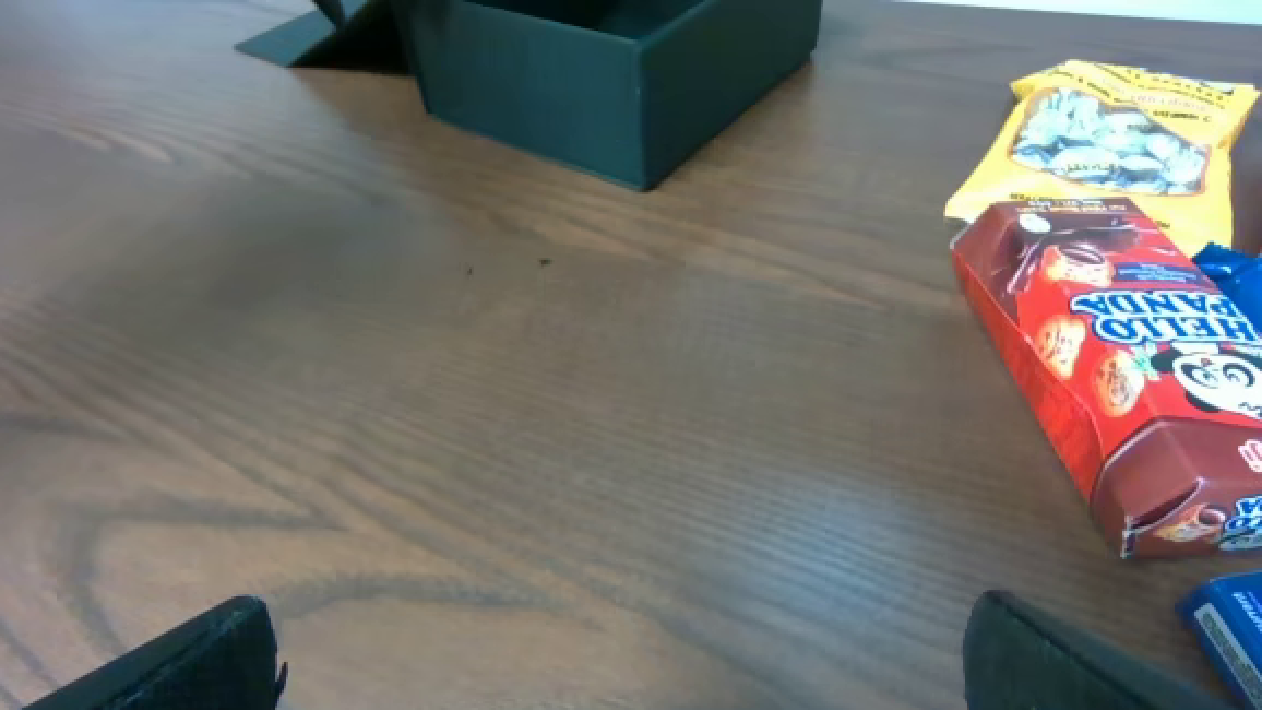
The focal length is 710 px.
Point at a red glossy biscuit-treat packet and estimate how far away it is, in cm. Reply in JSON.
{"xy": [1171, 403], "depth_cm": 20.9}
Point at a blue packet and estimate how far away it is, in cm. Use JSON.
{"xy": [1249, 612], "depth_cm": 18.9}
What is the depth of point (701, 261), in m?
0.344
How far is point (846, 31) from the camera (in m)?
0.499
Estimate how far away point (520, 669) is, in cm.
22.2
